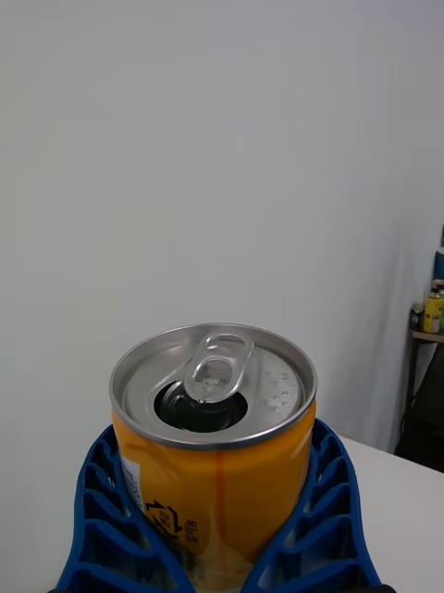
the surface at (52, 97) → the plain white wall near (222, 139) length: 0.19 meters
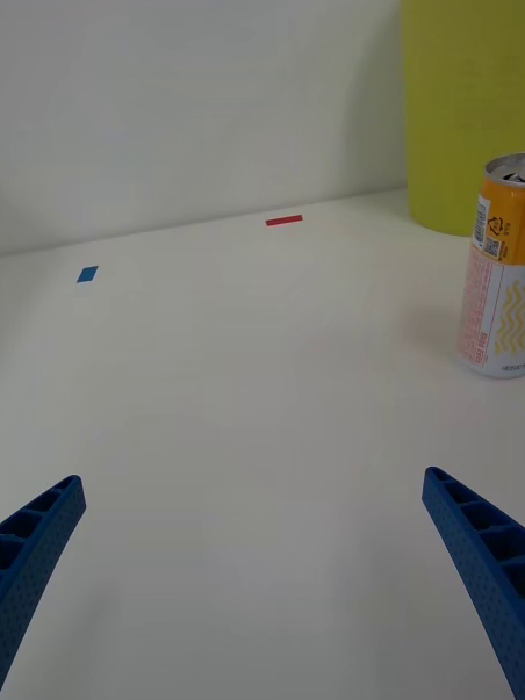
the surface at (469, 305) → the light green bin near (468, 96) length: 0.22 meters
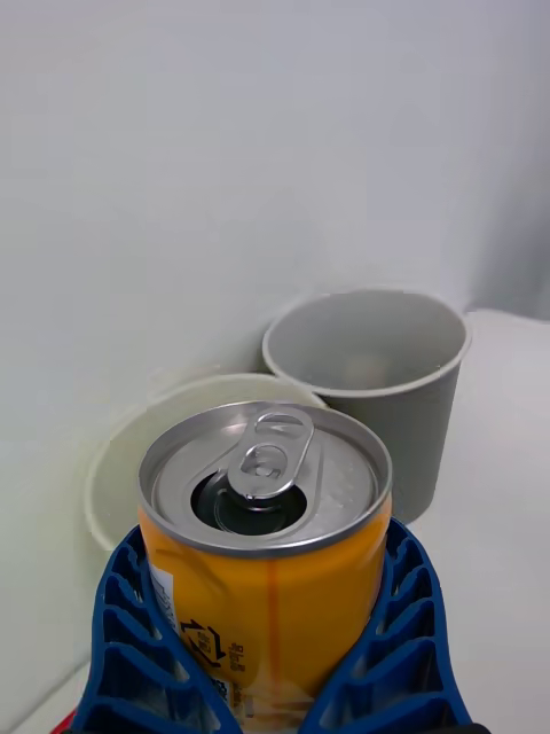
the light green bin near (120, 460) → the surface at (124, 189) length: 0.23 meters
